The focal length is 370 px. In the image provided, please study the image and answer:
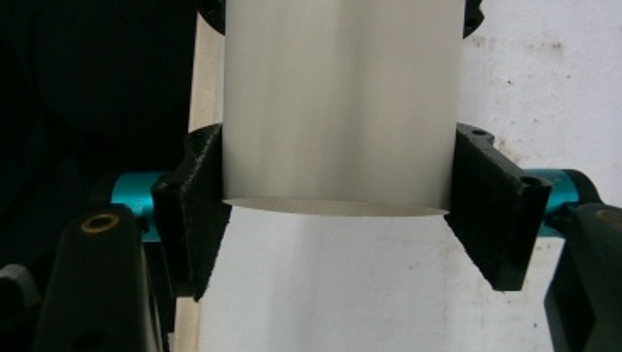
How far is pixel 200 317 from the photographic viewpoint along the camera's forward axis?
211 millimetres

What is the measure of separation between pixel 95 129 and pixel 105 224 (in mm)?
333

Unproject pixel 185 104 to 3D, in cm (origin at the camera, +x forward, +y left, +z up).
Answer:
(35.6, 12.3, 7.1)

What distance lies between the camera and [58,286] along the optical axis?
0.053 meters

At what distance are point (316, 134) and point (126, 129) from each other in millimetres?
342

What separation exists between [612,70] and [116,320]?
0.984 ft

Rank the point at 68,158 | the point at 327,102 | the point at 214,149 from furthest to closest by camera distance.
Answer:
1. the point at 68,158
2. the point at 214,149
3. the point at 327,102

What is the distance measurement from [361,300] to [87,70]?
1.037 ft

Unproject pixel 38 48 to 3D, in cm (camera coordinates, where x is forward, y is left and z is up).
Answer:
(32.5, 24.8, 11.6)

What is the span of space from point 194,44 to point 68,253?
1.087ft

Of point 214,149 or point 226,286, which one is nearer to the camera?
point 214,149

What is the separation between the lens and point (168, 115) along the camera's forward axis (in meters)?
0.356

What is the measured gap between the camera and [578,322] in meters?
0.064

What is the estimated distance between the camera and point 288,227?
8.53 inches

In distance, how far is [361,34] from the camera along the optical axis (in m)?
0.064

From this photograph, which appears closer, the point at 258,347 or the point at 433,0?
the point at 433,0

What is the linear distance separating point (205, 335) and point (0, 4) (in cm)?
34.8

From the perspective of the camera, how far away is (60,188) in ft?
1.085

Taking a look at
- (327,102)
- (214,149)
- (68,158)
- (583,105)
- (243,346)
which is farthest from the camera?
(68,158)

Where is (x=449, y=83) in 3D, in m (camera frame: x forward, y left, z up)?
(0.074, -0.028, 0.019)

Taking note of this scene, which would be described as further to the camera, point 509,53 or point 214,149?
point 509,53

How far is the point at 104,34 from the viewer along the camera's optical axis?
0.337 m

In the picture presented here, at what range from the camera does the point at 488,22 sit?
0.231 metres
